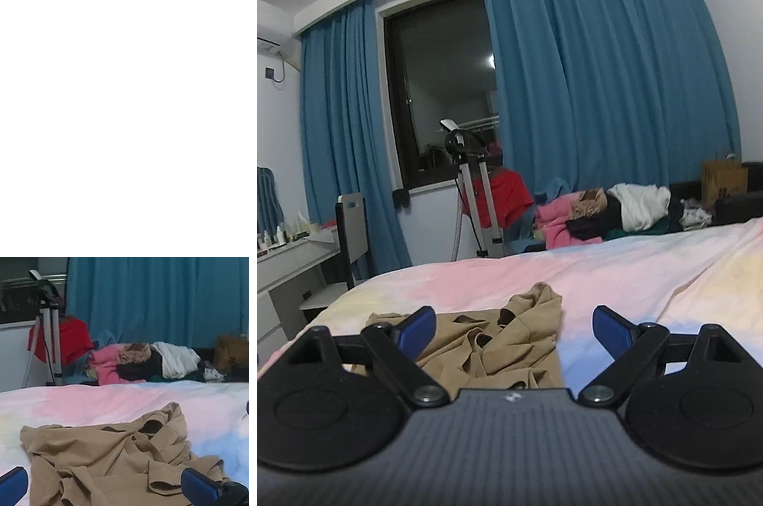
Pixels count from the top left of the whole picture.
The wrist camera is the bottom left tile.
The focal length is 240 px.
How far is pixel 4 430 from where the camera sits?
43.8 cm

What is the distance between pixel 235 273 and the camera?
177.2 cm

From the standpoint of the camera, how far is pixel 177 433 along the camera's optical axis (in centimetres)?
43.8

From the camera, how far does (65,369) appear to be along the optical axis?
1.54 meters

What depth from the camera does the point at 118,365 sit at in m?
1.44

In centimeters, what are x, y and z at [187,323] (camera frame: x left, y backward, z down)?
(-49.7, -182.1, -46.8)

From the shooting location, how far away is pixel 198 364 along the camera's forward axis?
145.1 centimetres

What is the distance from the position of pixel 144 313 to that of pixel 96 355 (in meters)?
0.54

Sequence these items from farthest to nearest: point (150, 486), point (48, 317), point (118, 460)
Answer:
point (48, 317), point (118, 460), point (150, 486)

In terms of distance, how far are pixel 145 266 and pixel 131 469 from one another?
5.419 ft

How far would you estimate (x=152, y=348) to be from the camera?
150.7 centimetres

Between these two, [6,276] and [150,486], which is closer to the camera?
[150,486]

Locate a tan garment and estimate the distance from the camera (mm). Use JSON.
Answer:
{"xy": [112, 464], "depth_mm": 347}

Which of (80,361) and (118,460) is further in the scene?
(80,361)

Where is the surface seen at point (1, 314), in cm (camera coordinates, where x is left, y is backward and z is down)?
(95.7, -165.9, -55.9)

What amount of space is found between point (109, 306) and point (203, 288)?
2.576 ft

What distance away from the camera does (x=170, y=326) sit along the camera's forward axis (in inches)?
71.08

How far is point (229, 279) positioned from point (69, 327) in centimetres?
141.3

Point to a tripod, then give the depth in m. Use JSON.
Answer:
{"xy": [48, 343], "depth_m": 1.185}
